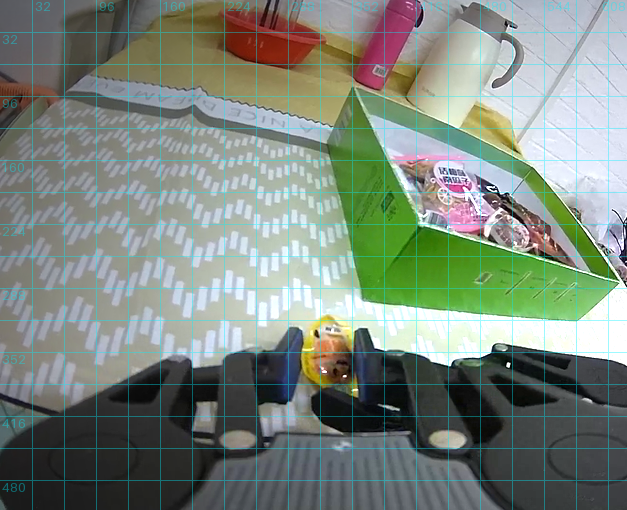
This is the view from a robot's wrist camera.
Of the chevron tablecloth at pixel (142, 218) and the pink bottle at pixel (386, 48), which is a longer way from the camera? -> The pink bottle
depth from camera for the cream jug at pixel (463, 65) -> 56.2 cm
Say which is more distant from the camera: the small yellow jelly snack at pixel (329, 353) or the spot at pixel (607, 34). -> The spot at pixel (607, 34)
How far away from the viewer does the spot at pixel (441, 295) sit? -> 23.3 cm
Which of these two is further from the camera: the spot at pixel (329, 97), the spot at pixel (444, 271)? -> The spot at pixel (329, 97)
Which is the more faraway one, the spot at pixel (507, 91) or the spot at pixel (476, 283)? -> The spot at pixel (507, 91)
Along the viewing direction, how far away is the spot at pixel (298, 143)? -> 34.4 cm
